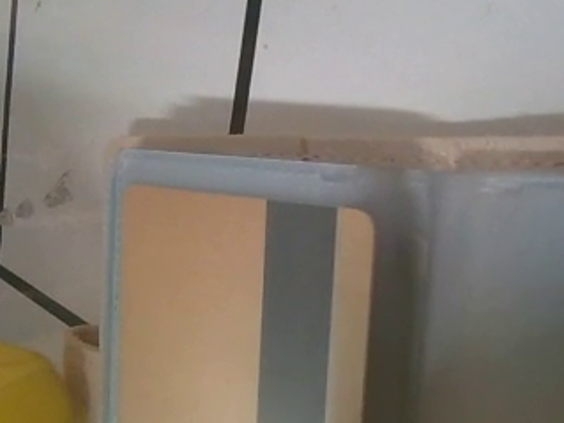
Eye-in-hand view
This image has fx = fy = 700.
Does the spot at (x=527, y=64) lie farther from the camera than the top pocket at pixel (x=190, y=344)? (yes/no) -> No.
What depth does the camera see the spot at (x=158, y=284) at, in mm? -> 119mm.
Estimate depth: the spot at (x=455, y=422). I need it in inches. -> 3.3in.
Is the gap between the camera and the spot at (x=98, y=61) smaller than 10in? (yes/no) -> Yes.
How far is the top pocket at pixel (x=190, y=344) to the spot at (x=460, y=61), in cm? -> 6.0cm.
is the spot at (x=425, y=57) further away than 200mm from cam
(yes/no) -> No.
